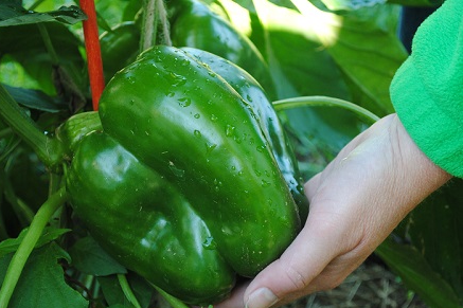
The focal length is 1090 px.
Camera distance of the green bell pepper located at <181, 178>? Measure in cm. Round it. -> about 49 cm
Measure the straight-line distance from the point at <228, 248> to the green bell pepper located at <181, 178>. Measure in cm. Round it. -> about 4 cm
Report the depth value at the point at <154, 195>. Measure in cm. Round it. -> about 50 cm
